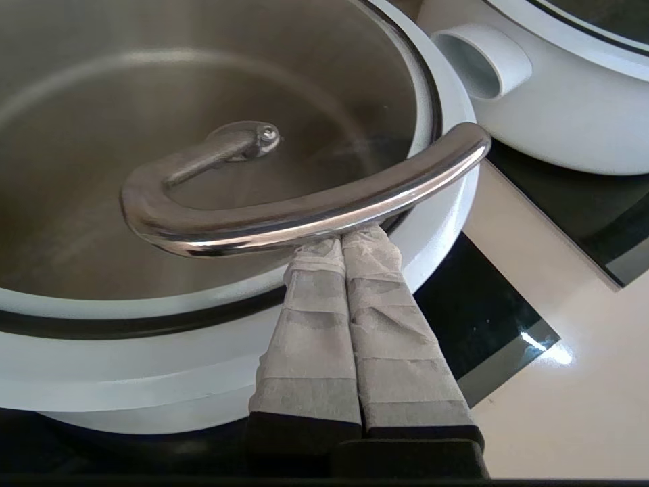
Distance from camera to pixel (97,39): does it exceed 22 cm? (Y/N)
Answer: Y.
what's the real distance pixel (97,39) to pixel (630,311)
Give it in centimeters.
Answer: 47.4
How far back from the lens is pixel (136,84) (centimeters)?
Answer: 36.4
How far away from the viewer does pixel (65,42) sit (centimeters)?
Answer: 32.6
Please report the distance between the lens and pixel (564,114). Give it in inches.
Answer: 15.1
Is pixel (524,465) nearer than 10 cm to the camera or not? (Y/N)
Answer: N.
